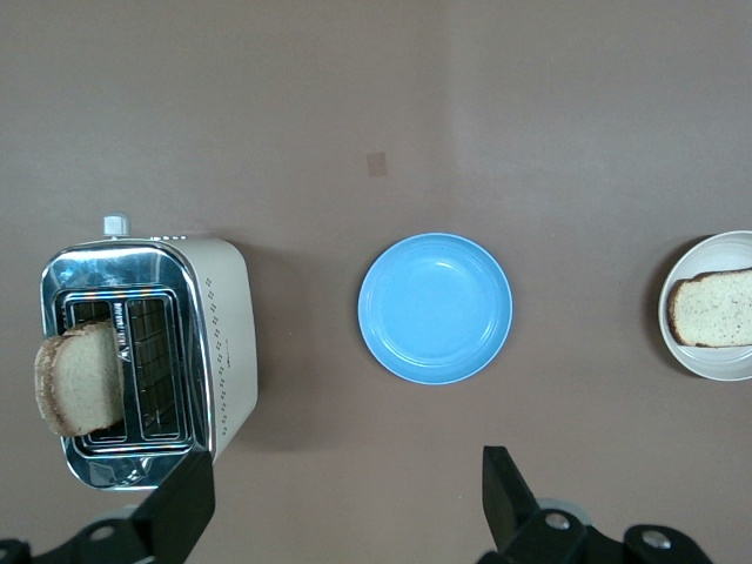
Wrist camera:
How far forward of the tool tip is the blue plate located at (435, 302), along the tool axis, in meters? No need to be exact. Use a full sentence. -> Along the tool axis, the blue plate sits beyond the tool tip by 0.44 meters.
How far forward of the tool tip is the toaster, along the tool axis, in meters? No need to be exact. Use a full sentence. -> Along the tool axis, the toaster sits beyond the tool tip by 0.26 meters.
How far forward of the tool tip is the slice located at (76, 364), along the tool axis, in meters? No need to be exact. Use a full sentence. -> Along the tool axis, the slice located at (76, 364) sits beyond the tool tip by 0.24 meters.
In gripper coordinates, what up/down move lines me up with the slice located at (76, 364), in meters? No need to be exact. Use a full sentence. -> The TCP, moving up or down in gripper coordinates to center on the slice located at (76, 364), needs to go 0.03 meters down.
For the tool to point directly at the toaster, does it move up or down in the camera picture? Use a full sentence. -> In the camera picture, the jaws need to travel toward the toaster by going up.
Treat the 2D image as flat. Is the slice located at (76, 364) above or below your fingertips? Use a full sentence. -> In the 2D image, the slice located at (76, 364) is above the fingertips.
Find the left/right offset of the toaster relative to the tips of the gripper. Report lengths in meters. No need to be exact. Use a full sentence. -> Seen from the wrist camera, the toaster is offset from the fingertips by 0.18 meters left.
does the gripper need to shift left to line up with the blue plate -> No
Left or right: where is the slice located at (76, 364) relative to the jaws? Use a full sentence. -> To bring the tool in line with the slice located at (76, 364), nudge it left.
